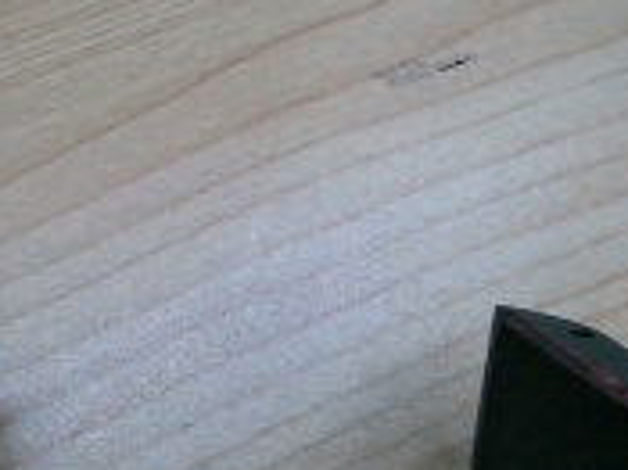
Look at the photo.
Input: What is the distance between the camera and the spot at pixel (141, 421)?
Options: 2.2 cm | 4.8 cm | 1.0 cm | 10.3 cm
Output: 10.3 cm
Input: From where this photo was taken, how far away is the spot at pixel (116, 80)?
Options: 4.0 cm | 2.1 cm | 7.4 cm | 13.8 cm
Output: 13.8 cm
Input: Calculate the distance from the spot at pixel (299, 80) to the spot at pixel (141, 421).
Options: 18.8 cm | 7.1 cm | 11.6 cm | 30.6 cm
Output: 7.1 cm
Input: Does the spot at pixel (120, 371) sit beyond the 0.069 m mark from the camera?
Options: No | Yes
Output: Yes
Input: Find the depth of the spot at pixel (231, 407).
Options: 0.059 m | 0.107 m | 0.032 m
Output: 0.107 m
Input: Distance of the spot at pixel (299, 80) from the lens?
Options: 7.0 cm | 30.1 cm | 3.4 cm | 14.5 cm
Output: 14.5 cm
